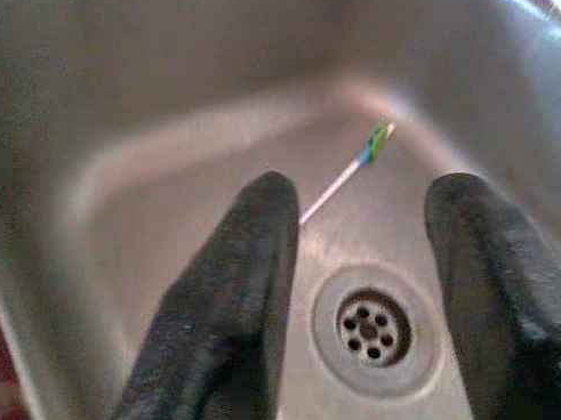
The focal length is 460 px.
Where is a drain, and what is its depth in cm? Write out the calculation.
Location: (373, 322)
Edges: (345, 300), (402, 356)
Size in pixels = sqrt((402 - 345)^2 + (356 - 300)^2) = 80 px
Real size: about 4.9 cm
Distance = focal length * real size / size in pixels = 460 * 4.9 / 80 = 28.2 cm
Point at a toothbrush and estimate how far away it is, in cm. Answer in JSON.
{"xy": [381, 134], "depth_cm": 38.3}
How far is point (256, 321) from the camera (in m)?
0.059
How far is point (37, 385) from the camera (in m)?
0.098
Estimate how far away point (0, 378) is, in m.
0.091
